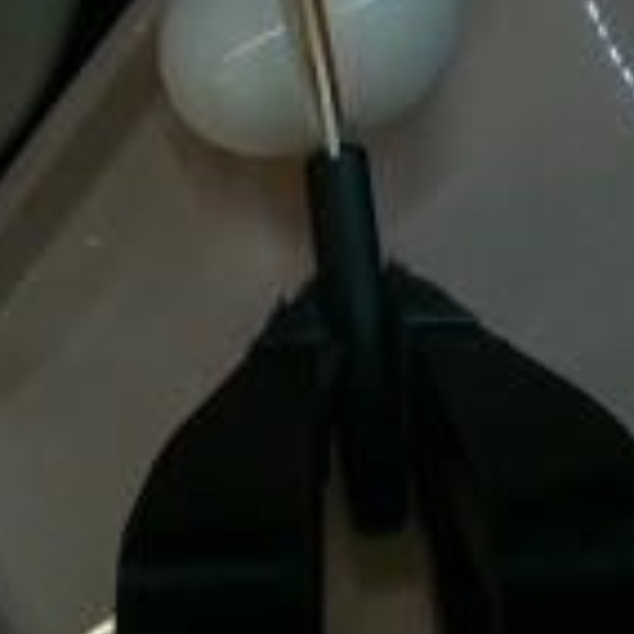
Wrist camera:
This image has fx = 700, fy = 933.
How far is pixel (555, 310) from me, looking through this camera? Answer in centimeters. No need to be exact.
It's roughly 15 centimeters from the lens.
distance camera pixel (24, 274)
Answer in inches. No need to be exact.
Maybe 7 inches.
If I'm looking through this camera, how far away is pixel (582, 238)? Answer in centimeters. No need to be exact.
It's 15 centimeters away.
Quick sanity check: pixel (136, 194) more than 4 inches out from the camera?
Yes
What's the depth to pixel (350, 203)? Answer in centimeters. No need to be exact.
Looks like 13 centimeters.
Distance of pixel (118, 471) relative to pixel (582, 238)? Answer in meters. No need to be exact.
roughly 0.11 meters
